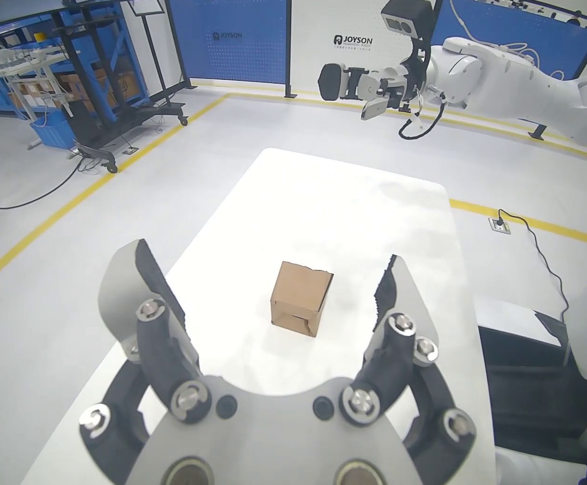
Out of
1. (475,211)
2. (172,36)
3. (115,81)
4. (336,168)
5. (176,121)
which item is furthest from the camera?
(172,36)

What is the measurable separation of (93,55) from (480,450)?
321.2 cm

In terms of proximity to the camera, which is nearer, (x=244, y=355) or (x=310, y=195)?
(x=244, y=355)

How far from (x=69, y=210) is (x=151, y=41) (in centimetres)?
206.2

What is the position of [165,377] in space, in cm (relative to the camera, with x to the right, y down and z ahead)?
(-3.8, 4.0, 6.2)

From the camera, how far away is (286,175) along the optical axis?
27.26 inches

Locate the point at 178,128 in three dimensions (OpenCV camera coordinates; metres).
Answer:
(-1.215, -1.204, 2.289)

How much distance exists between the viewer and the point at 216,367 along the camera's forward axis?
33.0 centimetres

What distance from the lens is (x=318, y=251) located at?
507 mm

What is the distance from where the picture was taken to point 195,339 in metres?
0.355

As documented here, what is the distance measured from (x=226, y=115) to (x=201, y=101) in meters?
0.652

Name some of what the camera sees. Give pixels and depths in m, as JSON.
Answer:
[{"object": "carton", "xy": [301, 298], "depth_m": 0.329}]

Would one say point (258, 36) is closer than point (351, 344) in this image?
No

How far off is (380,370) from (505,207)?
219.6 cm

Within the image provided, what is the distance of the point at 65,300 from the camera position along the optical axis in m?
0.967

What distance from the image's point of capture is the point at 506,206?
1.662 metres

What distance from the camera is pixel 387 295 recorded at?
106 mm

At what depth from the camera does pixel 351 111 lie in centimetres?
275.0
